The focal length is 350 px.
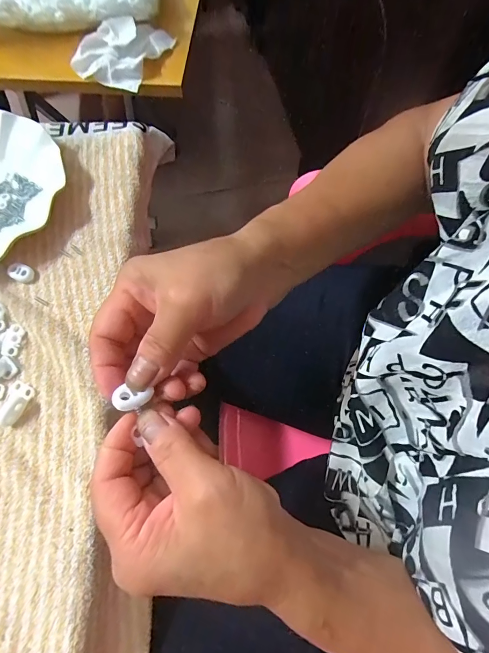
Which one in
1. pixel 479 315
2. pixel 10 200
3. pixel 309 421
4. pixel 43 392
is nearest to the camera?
pixel 479 315

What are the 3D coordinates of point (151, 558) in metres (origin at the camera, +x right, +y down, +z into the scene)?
(-0.040, 0.100, 0.150)

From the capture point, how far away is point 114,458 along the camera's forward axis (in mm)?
175

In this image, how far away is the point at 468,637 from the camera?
0.173 meters

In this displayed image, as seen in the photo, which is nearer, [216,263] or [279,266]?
[216,263]

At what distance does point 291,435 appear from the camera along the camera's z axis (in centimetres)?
45.0

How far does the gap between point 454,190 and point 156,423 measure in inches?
9.06

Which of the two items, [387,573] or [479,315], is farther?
[387,573]

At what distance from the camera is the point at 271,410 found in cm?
42.3

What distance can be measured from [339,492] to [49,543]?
0.712ft

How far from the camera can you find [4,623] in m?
0.211

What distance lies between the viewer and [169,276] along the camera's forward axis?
18.2 cm

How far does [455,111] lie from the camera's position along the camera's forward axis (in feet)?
0.716

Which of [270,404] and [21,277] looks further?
[270,404]

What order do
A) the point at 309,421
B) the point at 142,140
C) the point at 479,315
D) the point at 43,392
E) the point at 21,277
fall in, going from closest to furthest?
the point at 479,315 < the point at 43,392 < the point at 21,277 < the point at 142,140 < the point at 309,421

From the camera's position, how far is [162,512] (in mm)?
163

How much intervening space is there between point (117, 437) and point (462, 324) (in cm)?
18.6

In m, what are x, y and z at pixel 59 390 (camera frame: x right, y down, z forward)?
(-0.140, 0.049, 0.265)

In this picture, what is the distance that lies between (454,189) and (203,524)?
241 millimetres

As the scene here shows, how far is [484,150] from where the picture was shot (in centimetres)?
19.6

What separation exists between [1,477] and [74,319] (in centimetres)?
12.3

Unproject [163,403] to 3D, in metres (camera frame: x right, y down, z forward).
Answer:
(-0.047, 0.045, 0.202)

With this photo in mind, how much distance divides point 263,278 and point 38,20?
0.492 metres
